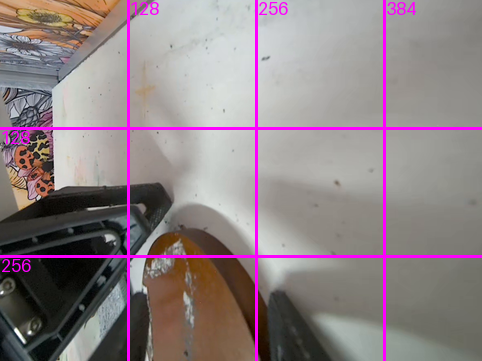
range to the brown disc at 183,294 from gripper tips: 39mm.
